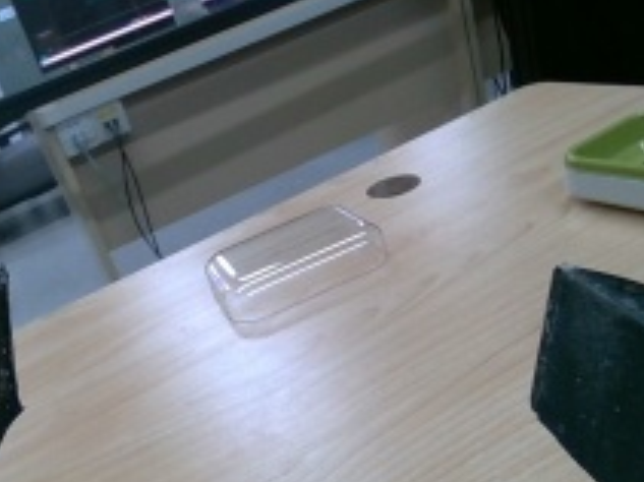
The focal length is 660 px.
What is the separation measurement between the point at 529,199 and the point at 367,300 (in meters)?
0.164

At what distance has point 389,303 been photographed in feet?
1.533

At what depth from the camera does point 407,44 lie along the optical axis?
1.711 metres

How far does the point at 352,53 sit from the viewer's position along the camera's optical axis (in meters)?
1.652

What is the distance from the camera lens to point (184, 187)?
61.89 inches

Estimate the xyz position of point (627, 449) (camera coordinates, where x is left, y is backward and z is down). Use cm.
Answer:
(-3.7, -8.8, 2.6)

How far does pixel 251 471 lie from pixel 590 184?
0.310 m

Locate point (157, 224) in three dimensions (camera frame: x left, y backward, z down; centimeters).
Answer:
(40.1, -157.1, -4.1)

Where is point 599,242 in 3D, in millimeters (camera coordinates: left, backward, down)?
(-175, -464, 3)

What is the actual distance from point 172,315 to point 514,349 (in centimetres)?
27.8

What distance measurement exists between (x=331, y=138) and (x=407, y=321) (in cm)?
129.6

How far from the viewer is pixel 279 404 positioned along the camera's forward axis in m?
0.397

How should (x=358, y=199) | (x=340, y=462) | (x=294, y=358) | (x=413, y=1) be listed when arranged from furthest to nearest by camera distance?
(x=413, y=1), (x=358, y=199), (x=294, y=358), (x=340, y=462)

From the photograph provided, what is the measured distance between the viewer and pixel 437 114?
5.978ft

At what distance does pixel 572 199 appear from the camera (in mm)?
530

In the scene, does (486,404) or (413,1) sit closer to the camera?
(486,404)

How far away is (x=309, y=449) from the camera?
354 millimetres

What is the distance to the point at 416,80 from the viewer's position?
5.780 ft

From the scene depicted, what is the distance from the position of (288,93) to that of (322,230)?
108.3 cm

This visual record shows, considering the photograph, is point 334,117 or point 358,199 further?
point 334,117

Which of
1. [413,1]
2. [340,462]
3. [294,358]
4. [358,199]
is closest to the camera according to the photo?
[340,462]

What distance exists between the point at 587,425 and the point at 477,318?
0.334m

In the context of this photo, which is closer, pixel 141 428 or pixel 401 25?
pixel 141 428
